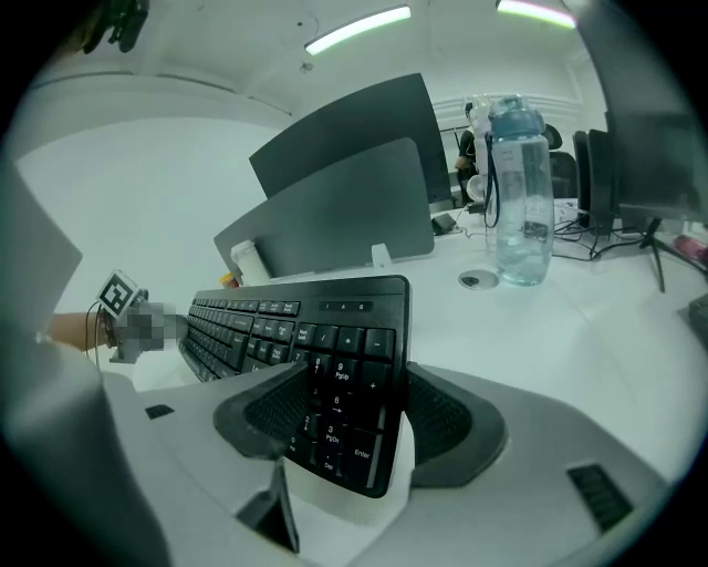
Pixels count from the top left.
1. How far away does pixel (240, 251) sit from the point where this was shot? (in cm)
44.8
2. Pixel (397, 371) and pixel (355, 136): which one is nearer to the camera?
pixel (397, 371)
3. Depth estimate for the keyboard at (288, 327), please. (in cm)
If something is missing from the image, reply null.
12.0
